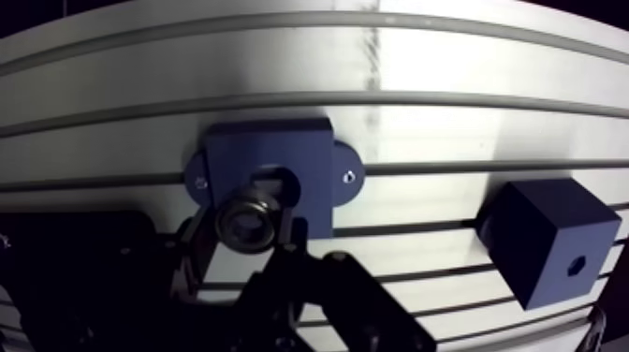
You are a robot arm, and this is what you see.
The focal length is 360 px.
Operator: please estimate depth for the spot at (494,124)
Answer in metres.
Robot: 0.229 metres
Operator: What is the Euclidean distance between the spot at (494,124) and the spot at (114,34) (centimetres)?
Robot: 26.5 centimetres
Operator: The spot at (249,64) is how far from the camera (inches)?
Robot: 8.1 inches
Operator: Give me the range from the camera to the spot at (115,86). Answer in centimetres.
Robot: 20.4 centimetres
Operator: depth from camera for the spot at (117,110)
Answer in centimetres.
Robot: 21.8 centimetres
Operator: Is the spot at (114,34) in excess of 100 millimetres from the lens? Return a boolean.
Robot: true
